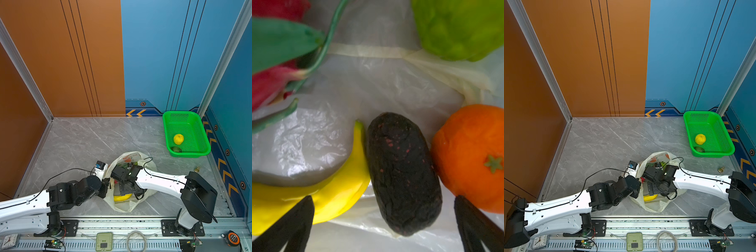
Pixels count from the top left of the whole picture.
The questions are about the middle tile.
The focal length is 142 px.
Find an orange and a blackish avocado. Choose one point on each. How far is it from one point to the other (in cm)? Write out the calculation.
Orange: at (492, 159), depth ≈ 8.7 cm
Blackish avocado: at (402, 174), depth ≈ 9.4 cm
Difference across the image ≈ 5.6 cm
Depth difference = 9.4 - 8.7 = 0.7 cm
Straight-line distance = sqrt(difference across the image^2 + depth difference^2) = sqrt(5.6^2 + 0.7^2) = 5.6 cm
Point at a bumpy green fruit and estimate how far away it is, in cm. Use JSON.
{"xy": [470, 28], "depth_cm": 7.1}
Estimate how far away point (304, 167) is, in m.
0.14
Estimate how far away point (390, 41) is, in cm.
12.0
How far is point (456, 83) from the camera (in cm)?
13.1
